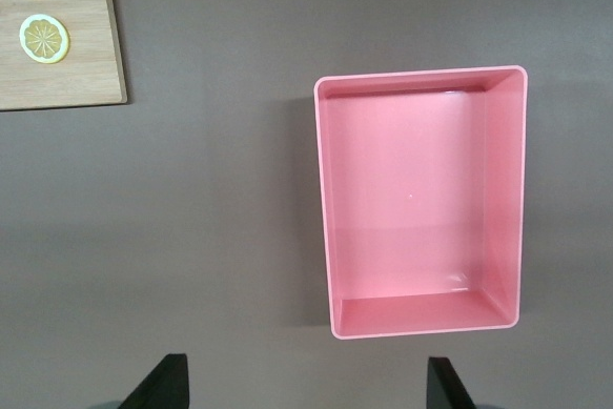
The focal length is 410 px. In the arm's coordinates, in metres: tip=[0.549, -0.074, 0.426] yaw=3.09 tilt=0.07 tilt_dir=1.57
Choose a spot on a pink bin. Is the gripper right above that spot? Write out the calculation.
Pink bin: at (422, 147)
Going straight down, the gripper lands at: (326, 217)
Error right in the image ≈ 0.132 m
Error up in the image ≈ 0.078 m
Image right, in the arm's axes = (cos(yaw), sin(yaw)) = (cos(3.09), sin(3.09)) = (-0.999, 0.052)
Image up, in the arm's axes = (-sin(yaw), cos(yaw)) = (-0.052, -0.999)
Move = error right × image right + error up × image up = 0.132 × (-0.999, 0.052) + 0.078 × (-0.052, -0.999) = (-0.136, -0.071) m
New position = tip + move = (0.549, -0.074) + (-0.136, -0.071) = (0.413, -0.145) m
Distance to move = √((-0.136)² + (-0.071)²) = 0.153 m
Lined up (within 0.02 m)? 0.153 ≥ 0.02, so no
